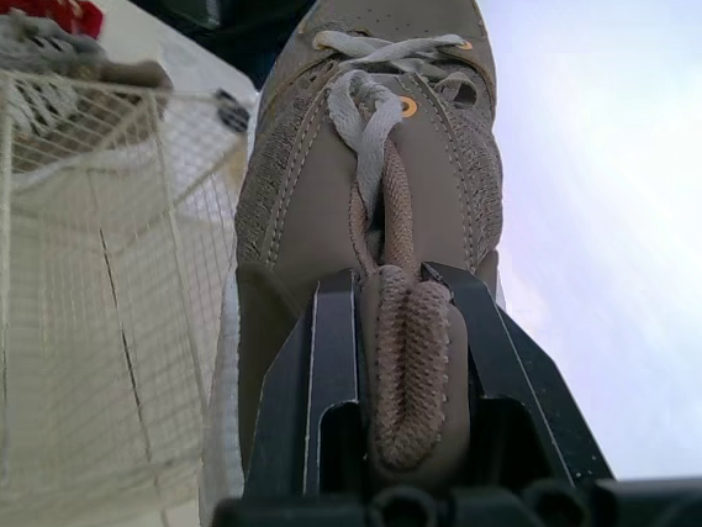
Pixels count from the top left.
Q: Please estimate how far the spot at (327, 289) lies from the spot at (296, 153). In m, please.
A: Looks like 0.041 m.
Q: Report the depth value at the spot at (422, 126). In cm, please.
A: It's about 11.2 cm away.
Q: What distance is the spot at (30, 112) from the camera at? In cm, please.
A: Maybe 39.5 cm.
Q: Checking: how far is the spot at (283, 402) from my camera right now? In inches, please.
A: That's 2.4 in.
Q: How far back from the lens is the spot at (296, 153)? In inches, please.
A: Depth: 4.4 in.
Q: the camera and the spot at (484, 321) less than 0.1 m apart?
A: yes
